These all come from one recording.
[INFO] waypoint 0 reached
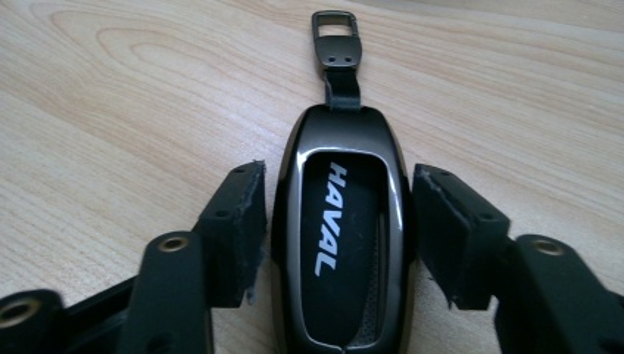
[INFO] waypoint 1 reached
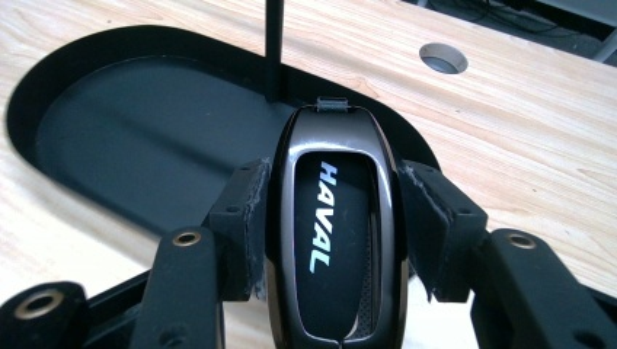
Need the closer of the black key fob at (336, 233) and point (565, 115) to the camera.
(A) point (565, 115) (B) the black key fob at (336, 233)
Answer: (B) the black key fob at (336, 233)
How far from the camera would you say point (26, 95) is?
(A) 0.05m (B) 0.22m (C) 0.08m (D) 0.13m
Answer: (B) 0.22m
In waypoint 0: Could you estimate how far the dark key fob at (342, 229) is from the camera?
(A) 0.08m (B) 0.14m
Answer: (A) 0.08m
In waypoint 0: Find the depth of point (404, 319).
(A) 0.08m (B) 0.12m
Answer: (A) 0.08m
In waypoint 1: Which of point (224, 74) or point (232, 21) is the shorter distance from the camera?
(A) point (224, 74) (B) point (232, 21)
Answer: (A) point (224, 74)
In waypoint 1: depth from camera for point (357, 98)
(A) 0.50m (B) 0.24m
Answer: (B) 0.24m
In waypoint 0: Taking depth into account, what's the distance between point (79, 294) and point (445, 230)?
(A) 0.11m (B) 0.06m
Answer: (A) 0.11m
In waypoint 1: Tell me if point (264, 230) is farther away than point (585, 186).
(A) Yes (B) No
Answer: (B) No
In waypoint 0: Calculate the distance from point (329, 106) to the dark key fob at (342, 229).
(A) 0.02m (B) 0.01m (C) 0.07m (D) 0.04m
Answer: (D) 0.04m
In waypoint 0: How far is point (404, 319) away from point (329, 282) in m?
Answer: 0.02m
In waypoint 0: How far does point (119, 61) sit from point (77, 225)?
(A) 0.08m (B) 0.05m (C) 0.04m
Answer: (A) 0.08m
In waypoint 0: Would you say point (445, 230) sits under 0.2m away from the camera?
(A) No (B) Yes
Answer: (B) Yes
